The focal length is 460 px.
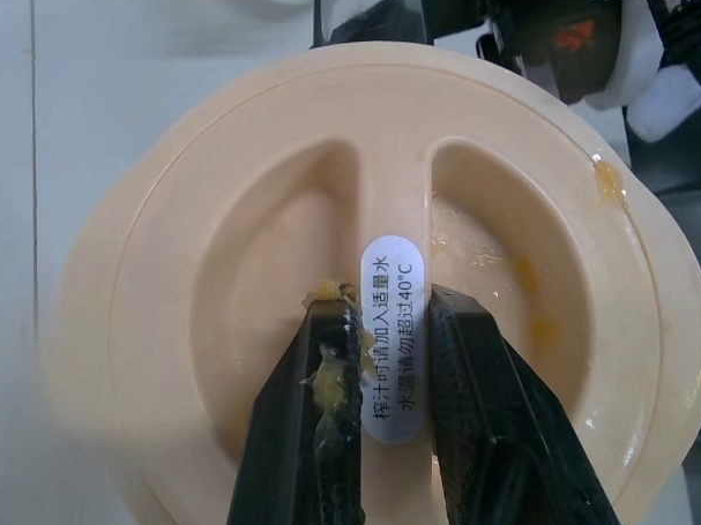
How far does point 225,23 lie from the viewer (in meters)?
0.284

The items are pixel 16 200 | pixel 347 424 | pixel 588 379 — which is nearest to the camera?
pixel 347 424

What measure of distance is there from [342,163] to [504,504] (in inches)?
2.93

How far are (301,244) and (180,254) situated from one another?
0.093 ft

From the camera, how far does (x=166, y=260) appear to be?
3.74 inches

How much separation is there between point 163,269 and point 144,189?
0.019m

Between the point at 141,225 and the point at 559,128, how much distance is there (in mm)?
98

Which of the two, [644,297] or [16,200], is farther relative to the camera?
[16,200]

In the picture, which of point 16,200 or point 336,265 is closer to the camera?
point 336,265

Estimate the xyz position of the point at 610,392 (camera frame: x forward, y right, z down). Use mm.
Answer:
(96, 54, 27)

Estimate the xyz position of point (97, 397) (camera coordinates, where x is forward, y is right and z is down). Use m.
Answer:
(0.087, -0.049, 0.026)

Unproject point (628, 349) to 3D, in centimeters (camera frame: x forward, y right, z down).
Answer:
(9.8, 5.9, 1.9)

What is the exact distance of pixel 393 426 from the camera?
0.298 feet

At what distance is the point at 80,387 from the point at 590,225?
113 mm

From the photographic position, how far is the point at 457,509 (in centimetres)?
7.1

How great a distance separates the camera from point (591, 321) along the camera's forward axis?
9.9 cm

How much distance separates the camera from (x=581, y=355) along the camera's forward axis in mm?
100

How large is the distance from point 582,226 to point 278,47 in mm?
242

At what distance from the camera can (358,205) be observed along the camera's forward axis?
0.330 ft

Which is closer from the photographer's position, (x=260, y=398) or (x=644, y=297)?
(x=260, y=398)

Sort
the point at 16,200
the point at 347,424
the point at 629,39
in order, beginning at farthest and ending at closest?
the point at 16,200 → the point at 629,39 → the point at 347,424

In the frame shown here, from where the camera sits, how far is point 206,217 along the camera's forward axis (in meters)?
0.098

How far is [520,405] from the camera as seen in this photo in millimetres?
65
